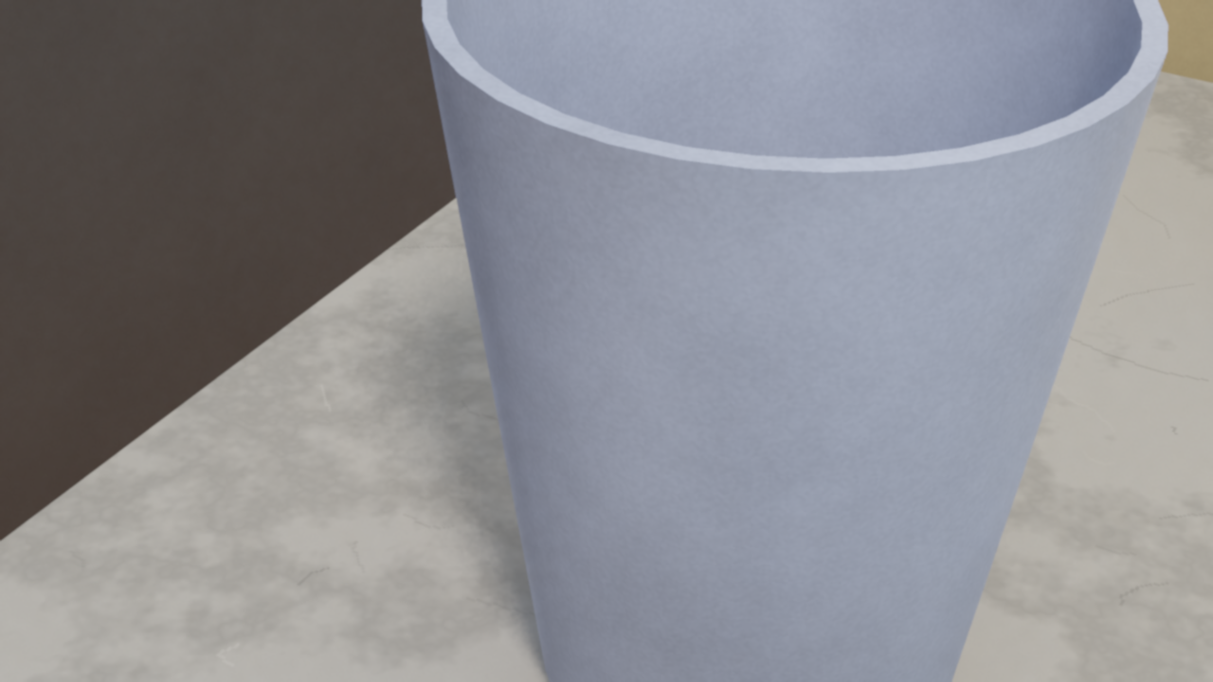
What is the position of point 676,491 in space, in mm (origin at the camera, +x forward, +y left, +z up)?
(223, -9, -18)

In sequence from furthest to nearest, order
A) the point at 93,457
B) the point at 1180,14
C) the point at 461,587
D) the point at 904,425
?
the point at 93,457, the point at 1180,14, the point at 461,587, the point at 904,425

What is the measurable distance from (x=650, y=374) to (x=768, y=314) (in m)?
0.018

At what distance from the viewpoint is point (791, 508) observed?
0.725 ft

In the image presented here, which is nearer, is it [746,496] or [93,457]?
[746,496]

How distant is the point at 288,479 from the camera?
32.2cm

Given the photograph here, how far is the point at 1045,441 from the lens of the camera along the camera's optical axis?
1.092 ft

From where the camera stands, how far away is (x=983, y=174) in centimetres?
19.2

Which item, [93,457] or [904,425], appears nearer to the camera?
[904,425]

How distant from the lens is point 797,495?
8.64 inches

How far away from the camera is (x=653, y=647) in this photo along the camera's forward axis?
0.244m

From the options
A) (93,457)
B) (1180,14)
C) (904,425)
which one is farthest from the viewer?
(93,457)

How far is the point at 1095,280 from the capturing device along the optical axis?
38.0cm

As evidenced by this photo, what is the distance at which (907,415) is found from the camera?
0.214 m

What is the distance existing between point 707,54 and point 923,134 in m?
0.034

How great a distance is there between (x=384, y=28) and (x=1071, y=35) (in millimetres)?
562

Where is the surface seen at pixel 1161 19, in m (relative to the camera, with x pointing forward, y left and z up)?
(0.221, -0.068, 0.039)

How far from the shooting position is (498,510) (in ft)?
1.035

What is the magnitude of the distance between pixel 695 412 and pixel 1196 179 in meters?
0.243

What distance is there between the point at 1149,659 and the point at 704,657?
0.280 ft

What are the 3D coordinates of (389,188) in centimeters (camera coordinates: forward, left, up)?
(81.3, 9.7, 6.9)

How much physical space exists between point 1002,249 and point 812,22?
79 millimetres

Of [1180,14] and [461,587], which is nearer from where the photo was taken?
[461,587]
